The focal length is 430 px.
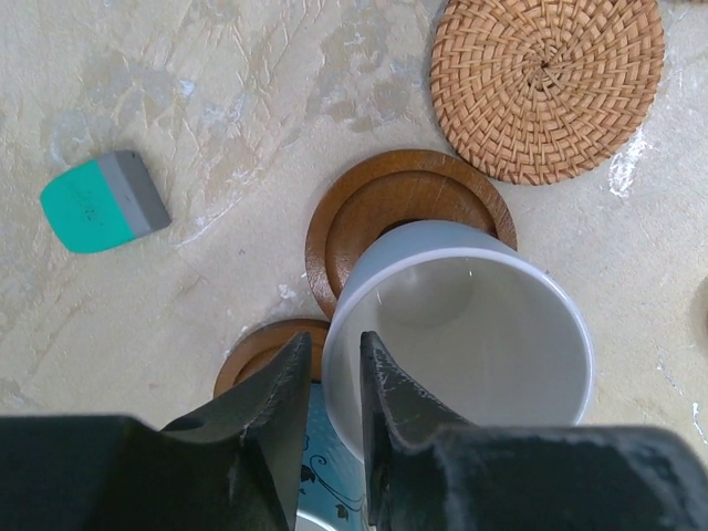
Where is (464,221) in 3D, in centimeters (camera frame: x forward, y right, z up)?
(21.9, 5.3, 2.4)

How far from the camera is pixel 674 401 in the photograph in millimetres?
251

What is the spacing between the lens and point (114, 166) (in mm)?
207

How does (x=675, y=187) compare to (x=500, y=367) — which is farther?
(x=675, y=187)

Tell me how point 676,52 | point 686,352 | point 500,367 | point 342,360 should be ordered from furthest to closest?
point 686,352
point 676,52
point 500,367
point 342,360

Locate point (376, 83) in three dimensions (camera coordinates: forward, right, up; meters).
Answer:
(0.211, 0.008, 0.091)

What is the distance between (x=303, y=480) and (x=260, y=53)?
19.3cm

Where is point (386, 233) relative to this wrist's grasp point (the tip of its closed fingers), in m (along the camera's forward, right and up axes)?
(0.065, 0.022, 0.042)

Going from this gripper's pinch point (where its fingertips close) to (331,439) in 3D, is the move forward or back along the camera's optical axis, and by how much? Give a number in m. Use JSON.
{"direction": "forward", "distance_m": 0.043}

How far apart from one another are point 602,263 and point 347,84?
163 millimetres

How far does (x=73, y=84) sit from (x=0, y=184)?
0.235 feet

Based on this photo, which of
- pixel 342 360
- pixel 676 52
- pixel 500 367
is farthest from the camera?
pixel 676 52

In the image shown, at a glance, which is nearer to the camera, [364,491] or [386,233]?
[364,491]

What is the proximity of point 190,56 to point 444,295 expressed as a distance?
17.3 cm

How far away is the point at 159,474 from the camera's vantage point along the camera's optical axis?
1.51 inches

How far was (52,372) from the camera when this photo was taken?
0.266m

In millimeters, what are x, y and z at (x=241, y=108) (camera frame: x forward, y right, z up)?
(217, -60, 81)

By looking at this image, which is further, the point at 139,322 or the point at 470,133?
the point at 139,322

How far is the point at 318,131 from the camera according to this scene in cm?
21.8

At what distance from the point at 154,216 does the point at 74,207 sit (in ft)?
0.123

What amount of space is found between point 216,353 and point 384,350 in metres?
0.164

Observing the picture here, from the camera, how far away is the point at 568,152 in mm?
210

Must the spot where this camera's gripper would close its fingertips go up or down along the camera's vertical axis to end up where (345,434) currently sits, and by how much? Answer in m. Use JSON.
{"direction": "down", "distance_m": 0.027}

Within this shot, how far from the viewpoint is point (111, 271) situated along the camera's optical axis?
0.805 ft

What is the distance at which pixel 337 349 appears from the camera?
13.3cm

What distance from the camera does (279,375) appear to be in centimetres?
10.1

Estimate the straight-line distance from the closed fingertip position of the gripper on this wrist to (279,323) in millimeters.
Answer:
103
